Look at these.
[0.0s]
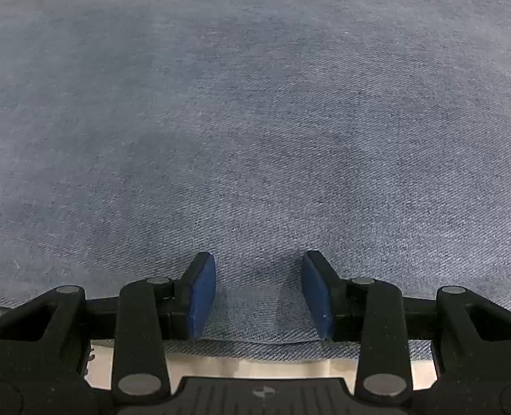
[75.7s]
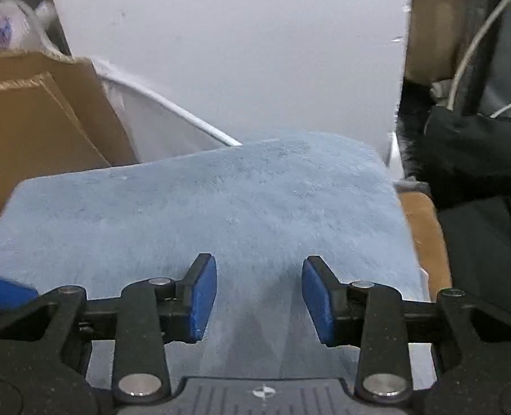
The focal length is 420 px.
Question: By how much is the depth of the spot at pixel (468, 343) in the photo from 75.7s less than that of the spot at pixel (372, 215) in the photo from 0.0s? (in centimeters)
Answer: 10 centimeters.

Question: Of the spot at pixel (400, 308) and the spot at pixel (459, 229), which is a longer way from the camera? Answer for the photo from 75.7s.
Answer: The spot at pixel (459, 229).

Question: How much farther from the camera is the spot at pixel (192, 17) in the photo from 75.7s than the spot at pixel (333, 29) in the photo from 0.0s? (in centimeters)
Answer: 3 centimeters.

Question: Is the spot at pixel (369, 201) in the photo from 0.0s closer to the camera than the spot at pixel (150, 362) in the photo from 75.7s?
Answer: Nope.

